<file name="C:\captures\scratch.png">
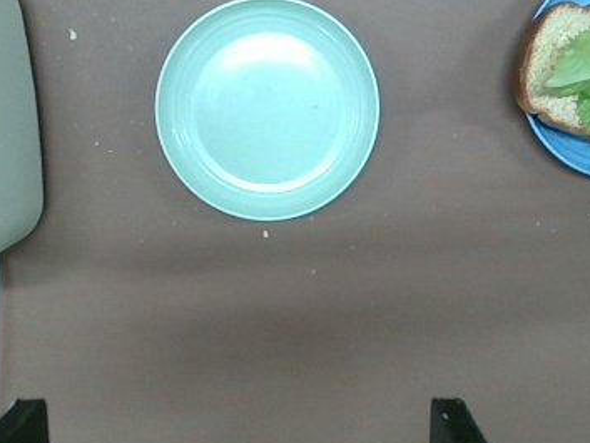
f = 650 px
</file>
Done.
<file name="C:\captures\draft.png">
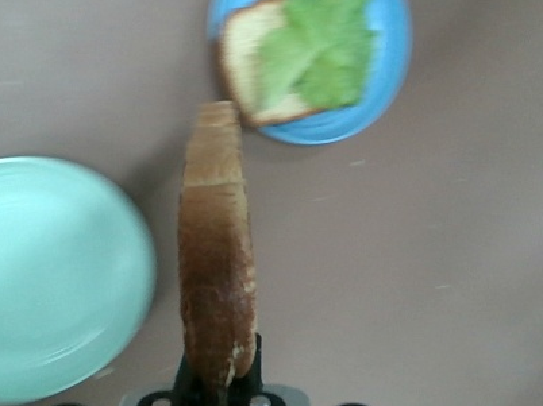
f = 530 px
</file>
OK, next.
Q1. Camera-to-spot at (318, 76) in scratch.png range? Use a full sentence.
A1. The z-distance from the camera to the spot at (318, 76) in scratch.png is 57.3 centimetres.

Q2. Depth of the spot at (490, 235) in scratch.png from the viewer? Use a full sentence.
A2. Relative to the camera, the spot at (490, 235) in scratch.png sits at a depth of 62.1 centimetres.

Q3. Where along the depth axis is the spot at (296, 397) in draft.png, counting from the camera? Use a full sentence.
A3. The spot at (296, 397) in draft.png appears at a camera distance of 14.5 centimetres.

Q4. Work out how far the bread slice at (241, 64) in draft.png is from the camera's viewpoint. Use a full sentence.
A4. Along the camera's viewing axis, the bread slice at (241, 64) in draft.png is 42.9 centimetres out.

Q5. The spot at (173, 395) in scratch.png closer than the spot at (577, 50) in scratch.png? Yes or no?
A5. no

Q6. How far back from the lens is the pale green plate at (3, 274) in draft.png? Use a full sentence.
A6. The photo places the pale green plate at (3, 274) in draft.png at a depth of 42.8 centimetres.

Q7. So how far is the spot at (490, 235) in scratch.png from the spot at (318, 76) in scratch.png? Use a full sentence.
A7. A string stretched from the spot at (490, 235) in scratch.png to the spot at (318, 76) in scratch.png would measure 22.3 centimetres.

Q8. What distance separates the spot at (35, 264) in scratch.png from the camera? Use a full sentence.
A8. The estimated depth of the spot at (35, 264) in scratch.png from the camera is 61.3 centimetres.

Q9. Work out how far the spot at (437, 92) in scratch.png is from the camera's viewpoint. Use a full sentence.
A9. From the lens, the spot at (437, 92) in scratch.png is about 59.0 centimetres away.

